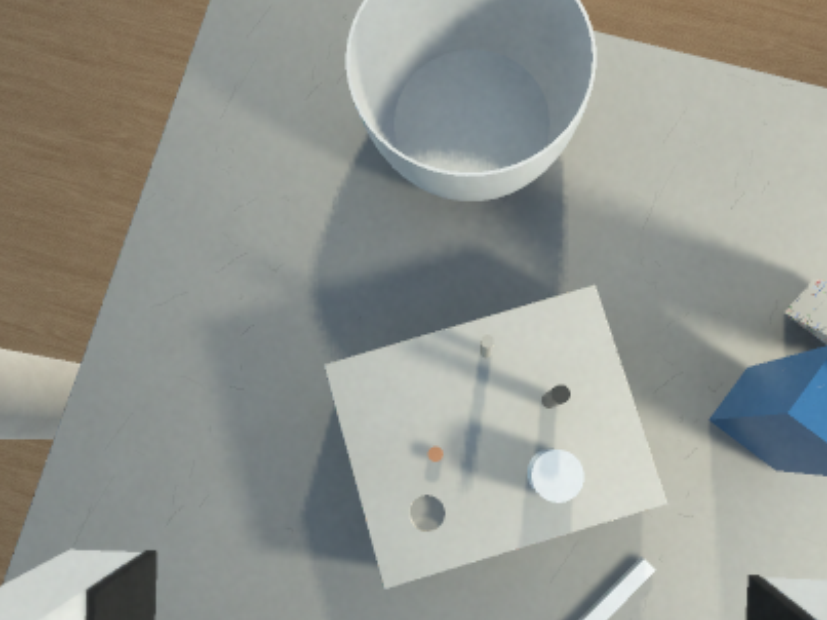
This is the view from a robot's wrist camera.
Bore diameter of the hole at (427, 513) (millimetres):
23
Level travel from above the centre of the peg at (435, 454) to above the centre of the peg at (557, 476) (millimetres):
74
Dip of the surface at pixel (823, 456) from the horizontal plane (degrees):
90
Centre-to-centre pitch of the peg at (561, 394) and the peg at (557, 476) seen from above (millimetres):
46
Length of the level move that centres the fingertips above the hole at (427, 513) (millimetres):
31
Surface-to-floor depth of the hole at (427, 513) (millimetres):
8
